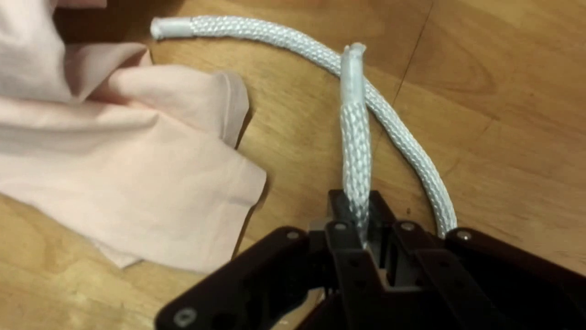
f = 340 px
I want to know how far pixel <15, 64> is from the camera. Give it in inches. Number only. 6.1
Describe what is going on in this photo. A black gripper is holding a white braided rope near one of its ends, which points upward with a taped tip. The rest of the rope curves across a wooden surface to its other taped end. A crumpled pale pink cloth lies on the left.
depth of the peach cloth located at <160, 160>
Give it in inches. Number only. 8.3
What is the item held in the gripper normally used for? Tying or securing things
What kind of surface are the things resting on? A light brown wooden surface
